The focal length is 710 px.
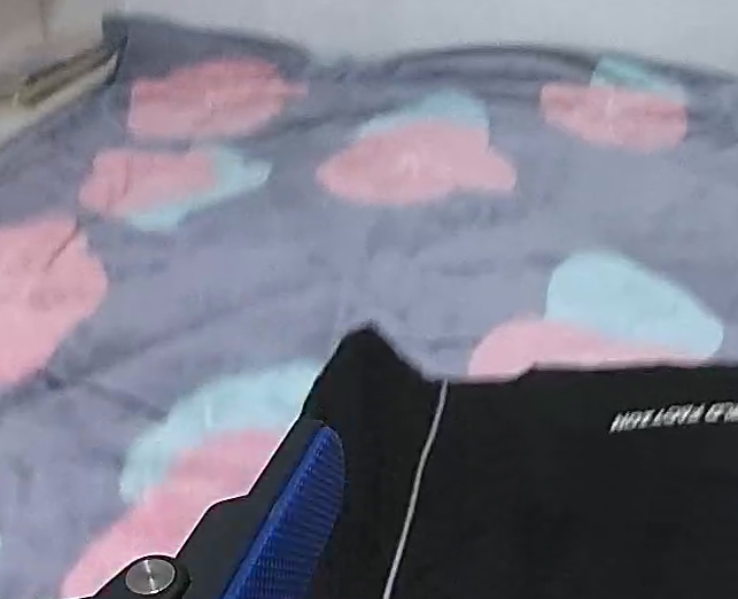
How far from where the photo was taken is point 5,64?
1117 millimetres

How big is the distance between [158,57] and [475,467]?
3.399 feet

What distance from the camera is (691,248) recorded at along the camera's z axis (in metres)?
0.674

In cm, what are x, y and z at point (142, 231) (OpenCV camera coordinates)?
(-26.4, -7.2, 78.6)

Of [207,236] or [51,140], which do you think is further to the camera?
[51,140]

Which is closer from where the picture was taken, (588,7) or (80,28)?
(588,7)

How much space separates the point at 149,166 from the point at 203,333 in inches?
15.40

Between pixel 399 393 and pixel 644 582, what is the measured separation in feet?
0.661

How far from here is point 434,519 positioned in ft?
1.193

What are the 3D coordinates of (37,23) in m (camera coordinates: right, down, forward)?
(-0.698, -0.513, 1.234)

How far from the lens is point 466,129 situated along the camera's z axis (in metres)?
0.915

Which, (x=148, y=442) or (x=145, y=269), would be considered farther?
(x=145, y=269)

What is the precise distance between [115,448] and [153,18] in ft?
3.085

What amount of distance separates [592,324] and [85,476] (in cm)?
44.2

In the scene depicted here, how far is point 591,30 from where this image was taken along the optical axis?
1.029 meters

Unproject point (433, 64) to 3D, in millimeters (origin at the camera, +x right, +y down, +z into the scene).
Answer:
(93, -370, 1076)

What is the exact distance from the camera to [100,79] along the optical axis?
116.6 centimetres

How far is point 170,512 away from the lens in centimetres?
45.8

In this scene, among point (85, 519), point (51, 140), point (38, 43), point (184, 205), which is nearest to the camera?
point (85, 519)

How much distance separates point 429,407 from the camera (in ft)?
1.478

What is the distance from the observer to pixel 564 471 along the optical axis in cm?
37.5

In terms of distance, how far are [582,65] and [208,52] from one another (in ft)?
2.104

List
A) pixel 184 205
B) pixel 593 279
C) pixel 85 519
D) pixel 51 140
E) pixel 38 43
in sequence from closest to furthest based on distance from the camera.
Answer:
1. pixel 85 519
2. pixel 593 279
3. pixel 184 205
4. pixel 51 140
5. pixel 38 43
